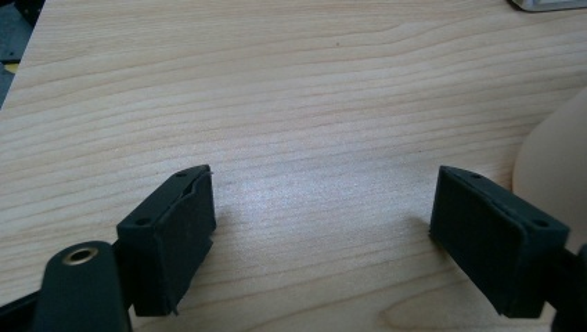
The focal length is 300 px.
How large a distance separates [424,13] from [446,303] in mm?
145

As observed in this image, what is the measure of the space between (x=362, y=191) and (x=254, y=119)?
0.053 metres

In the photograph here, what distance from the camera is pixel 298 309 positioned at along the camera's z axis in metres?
0.091

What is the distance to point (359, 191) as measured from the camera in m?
0.110

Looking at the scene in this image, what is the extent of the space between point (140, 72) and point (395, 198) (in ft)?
0.413

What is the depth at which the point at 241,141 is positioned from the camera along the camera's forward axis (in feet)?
0.397

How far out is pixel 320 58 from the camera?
144 millimetres

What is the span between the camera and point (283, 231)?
103 mm

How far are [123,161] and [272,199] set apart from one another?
61mm

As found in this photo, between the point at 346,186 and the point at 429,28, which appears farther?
the point at 429,28

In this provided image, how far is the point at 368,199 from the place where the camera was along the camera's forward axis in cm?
10.9

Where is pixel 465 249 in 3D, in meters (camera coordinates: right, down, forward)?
(0.044, 0.021, 0.077)

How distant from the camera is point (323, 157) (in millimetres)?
117

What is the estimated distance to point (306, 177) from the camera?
0.371 ft

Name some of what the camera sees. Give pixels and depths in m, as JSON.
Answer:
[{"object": "mug", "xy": [554, 158], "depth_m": 0.093}]

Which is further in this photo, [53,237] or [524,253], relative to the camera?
[53,237]

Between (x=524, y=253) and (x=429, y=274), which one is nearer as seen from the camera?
(x=524, y=253)

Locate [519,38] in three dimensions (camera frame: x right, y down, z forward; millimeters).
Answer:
(115, -65, 152)
